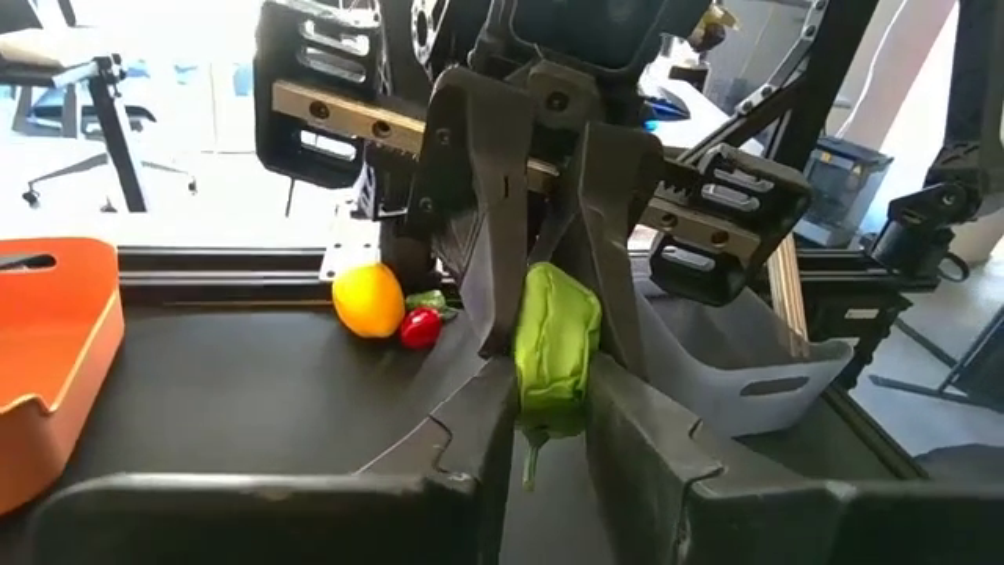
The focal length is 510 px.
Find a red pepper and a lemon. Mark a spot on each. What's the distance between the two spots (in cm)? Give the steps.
Red pepper: pixel (424, 322), depth ≈ 43.3 cm
Lemon: pixel (367, 295), depth ≈ 41.7 cm
Difference across the image ≈ 5.0 cm
Depth difference = 43.3 - 41.7 = 1.6 cm
Total distance = sqrt(difference across the image^2 + depth difference^2) = sqrt(5.0^2 + 1.6^2) = 5.2 cm
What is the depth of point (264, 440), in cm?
34.1
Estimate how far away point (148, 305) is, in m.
0.444
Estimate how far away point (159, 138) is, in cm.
229.6
